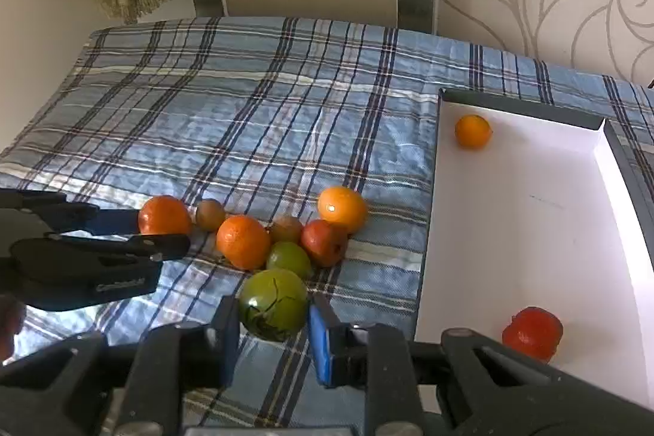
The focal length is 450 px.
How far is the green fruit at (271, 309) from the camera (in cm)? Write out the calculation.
Real size ~ 2.4 cm
Edge pixels: (266, 340), (279, 268)
Size in pixels = sqrt((279 - 266)**2 + (340 - 268)**2) = 73 px
Depth = focal length * real size / size in pixels = 450 * 2.4 / 73 = 14.8 cm
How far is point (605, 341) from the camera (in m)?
0.216
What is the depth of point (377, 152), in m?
0.386
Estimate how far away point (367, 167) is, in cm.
37.5
